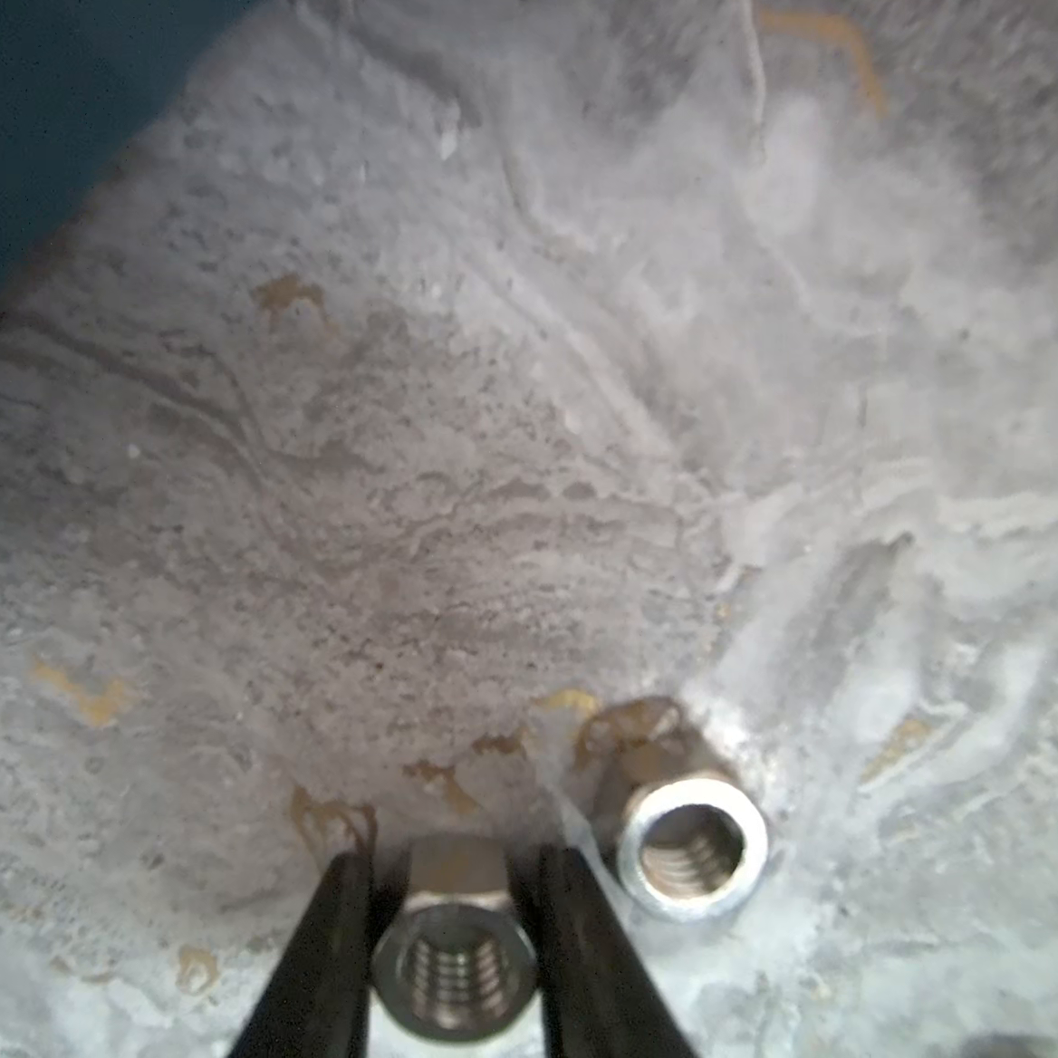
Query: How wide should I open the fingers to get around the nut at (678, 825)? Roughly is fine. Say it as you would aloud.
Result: three centimetres
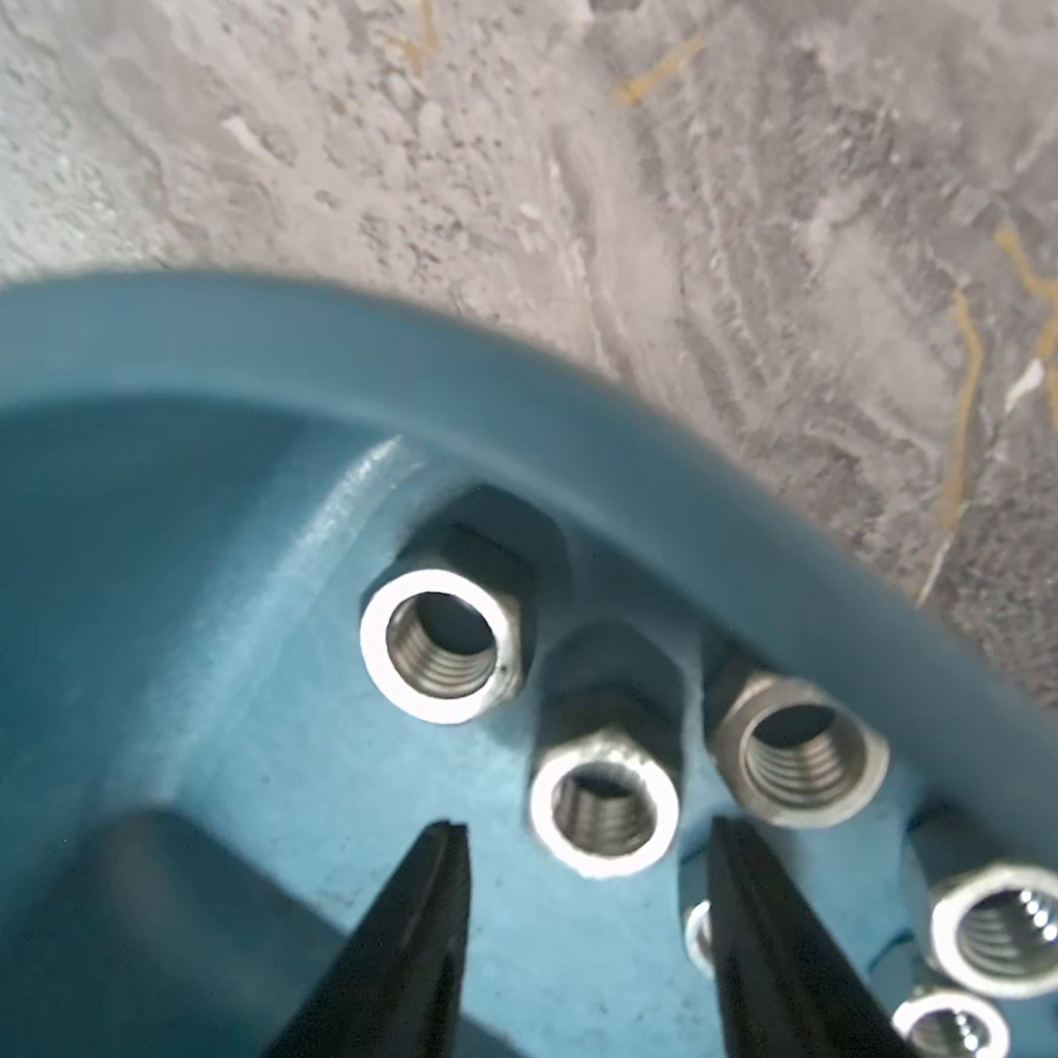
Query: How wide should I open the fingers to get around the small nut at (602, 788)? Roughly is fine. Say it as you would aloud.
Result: two centimetres
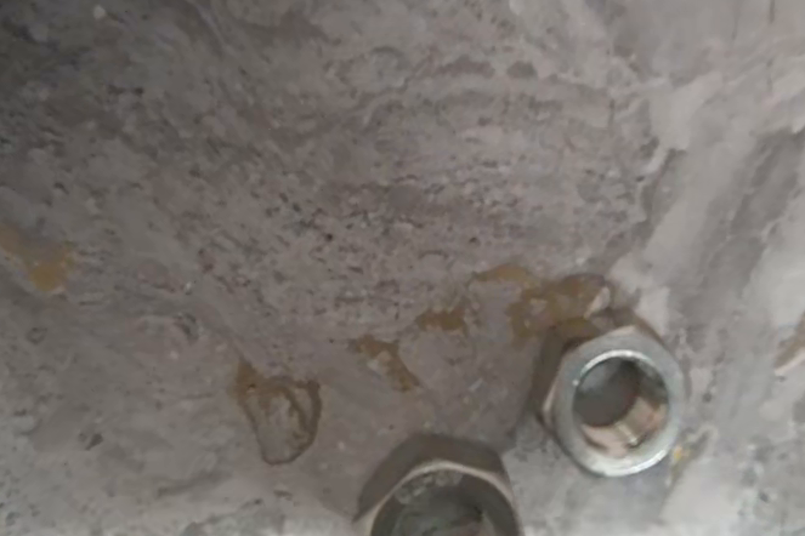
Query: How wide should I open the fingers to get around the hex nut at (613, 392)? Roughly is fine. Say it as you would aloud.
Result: two centimetres
